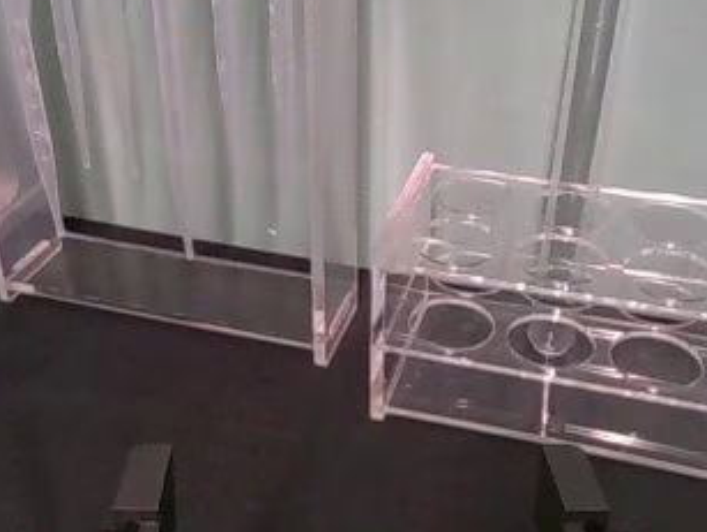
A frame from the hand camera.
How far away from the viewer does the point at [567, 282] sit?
36.8 cm
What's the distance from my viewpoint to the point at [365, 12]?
36.0 cm
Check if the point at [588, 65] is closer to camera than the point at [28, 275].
yes
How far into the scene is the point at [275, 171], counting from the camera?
41.2 cm
